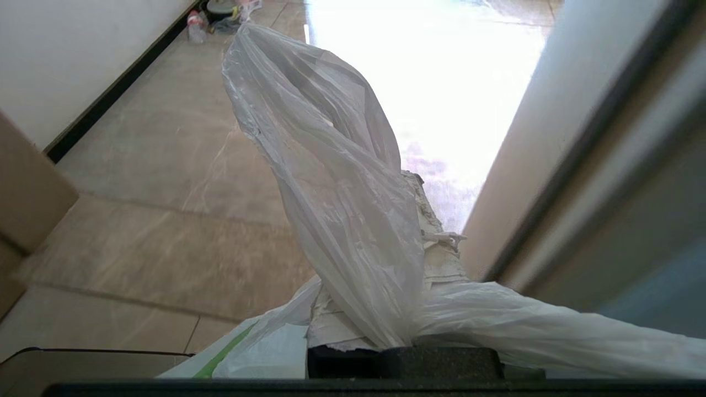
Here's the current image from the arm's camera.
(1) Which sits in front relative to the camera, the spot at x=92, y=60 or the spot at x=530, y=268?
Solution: The spot at x=530, y=268.
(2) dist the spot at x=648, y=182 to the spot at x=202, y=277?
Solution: 815 mm.
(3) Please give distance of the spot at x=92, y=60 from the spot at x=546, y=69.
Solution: 1286 mm.
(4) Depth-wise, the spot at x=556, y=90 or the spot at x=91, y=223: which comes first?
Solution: The spot at x=556, y=90.
